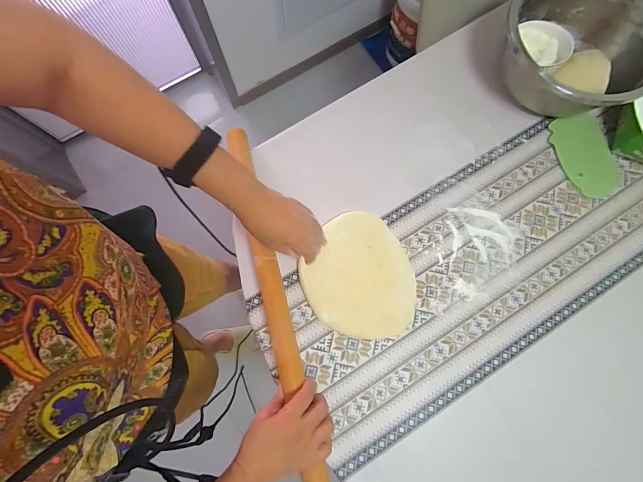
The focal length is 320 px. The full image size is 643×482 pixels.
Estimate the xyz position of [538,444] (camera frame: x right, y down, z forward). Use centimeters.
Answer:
(39.9, 37.6, 59.1)

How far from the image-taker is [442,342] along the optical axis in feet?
1.649

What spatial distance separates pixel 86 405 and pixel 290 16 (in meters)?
1.479

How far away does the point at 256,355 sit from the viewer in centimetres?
118.1

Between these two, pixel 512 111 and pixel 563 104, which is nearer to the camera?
pixel 563 104

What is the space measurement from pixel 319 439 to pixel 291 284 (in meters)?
0.218

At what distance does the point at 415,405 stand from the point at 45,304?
47.0 centimetres

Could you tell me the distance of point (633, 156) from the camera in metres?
0.552

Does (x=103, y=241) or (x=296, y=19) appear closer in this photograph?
(x=103, y=241)

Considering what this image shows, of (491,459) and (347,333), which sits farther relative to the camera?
(491,459)

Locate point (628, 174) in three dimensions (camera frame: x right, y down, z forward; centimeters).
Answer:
(54.3, -11.7, 56.8)

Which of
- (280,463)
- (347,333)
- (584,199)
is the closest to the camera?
(280,463)

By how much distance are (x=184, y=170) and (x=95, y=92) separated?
0.103 meters

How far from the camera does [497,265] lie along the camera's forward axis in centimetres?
52.9

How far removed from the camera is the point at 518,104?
1.878 ft

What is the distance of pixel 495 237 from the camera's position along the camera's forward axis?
53.9 cm

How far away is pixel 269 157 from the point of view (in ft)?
1.888

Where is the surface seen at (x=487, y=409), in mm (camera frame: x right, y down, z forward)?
(348, 352, 671)

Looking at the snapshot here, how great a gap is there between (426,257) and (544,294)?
197 millimetres

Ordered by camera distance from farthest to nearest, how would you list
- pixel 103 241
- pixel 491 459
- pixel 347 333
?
pixel 491 459
pixel 347 333
pixel 103 241

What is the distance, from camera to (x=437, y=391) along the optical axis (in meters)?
0.487

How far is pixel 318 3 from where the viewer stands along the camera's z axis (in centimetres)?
128.0

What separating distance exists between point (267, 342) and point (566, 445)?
56.2 cm
